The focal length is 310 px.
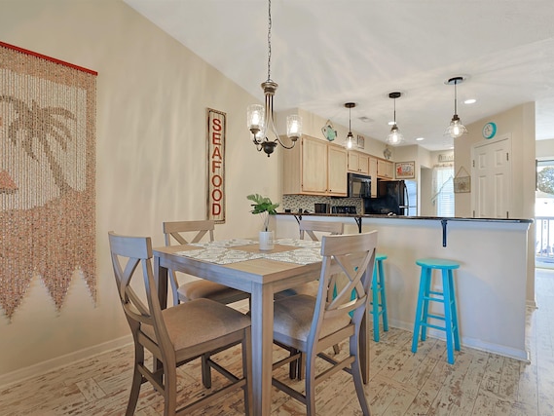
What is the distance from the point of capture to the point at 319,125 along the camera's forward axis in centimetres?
434

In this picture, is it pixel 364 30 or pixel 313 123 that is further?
pixel 313 123

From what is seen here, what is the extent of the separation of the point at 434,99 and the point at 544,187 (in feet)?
13.3

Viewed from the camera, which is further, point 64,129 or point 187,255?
point 64,129

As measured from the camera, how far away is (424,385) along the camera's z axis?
6.32ft

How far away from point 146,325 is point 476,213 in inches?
190

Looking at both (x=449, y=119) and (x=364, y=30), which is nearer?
(x=364, y=30)

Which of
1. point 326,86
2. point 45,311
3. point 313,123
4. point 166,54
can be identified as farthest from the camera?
point 313,123

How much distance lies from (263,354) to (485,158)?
4.58 meters

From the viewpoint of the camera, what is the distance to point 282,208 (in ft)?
13.7

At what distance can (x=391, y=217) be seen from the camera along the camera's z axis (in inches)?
112

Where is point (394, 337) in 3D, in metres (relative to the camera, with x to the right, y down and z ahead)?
(1.00, 1.10, 2.62)

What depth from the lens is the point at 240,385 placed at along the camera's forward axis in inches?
60.6

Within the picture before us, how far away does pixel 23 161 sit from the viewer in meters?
2.02

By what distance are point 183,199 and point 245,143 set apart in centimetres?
103

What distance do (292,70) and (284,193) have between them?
5.06ft

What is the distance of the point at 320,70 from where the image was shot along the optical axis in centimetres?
307

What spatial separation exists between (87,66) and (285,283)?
2.19 metres

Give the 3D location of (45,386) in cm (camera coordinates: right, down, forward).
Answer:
(-148, 114, 199)

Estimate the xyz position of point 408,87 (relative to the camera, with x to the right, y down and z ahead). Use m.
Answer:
(1.40, -1.28, 3.28)

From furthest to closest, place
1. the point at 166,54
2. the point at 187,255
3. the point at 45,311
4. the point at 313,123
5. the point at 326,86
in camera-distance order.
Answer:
1. the point at 313,123
2. the point at 326,86
3. the point at 166,54
4. the point at 45,311
5. the point at 187,255

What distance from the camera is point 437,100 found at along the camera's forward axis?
144 inches

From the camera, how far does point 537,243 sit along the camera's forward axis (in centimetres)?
596
